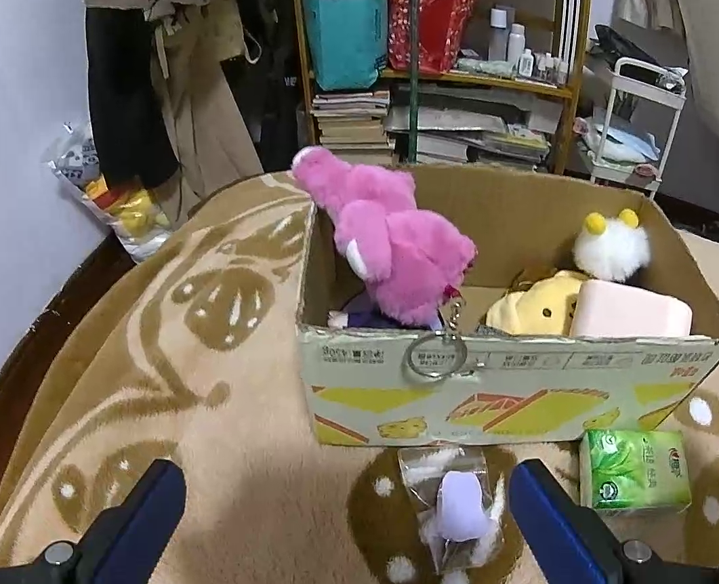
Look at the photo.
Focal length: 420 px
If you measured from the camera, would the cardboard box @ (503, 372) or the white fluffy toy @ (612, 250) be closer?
The cardboard box is closest.
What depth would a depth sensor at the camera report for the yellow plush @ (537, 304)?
Close to 269 millimeters.
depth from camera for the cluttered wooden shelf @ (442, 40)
Its depth is about 852 millimeters.
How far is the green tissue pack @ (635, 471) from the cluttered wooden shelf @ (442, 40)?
roughly 966 millimeters
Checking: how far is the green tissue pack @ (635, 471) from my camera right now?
Maybe 192 millimeters.
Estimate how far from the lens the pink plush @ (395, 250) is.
Roughly 182 millimeters from the viewpoint.
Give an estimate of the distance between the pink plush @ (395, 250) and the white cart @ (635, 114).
I'd say 1184 millimeters.
